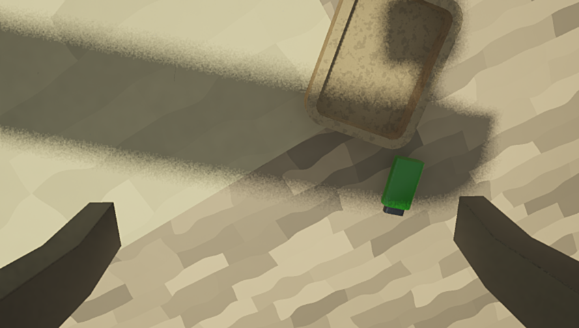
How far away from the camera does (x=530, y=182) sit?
0.336 meters

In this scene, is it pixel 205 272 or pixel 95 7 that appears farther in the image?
pixel 205 272

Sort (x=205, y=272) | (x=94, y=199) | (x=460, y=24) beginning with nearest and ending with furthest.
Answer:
(x=460, y=24) → (x=94, y=199) → (x=205, y=272)

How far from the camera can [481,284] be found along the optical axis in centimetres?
36.2

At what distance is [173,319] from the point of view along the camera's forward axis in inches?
14.14

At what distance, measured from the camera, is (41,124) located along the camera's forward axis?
1.005 feet

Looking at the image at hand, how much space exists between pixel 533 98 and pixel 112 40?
0.295 metres

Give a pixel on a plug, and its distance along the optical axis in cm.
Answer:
(401, 184), 32.1 cm

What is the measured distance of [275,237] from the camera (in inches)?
13.42

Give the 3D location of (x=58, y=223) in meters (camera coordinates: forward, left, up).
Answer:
(0.329, 0.172, -0.045)

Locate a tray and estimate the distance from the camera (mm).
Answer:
[381,67], 301 mm

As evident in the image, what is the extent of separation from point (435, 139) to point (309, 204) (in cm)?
10.4

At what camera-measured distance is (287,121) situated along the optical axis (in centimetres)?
31.3

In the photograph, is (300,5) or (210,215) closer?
(300,5)

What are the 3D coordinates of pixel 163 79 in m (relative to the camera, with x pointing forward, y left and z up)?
(0.301, 0.086, 0.057)

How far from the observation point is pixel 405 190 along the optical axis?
32.2 cm

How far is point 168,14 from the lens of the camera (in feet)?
0.946

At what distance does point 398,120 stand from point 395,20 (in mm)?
68

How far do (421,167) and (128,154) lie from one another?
210mm
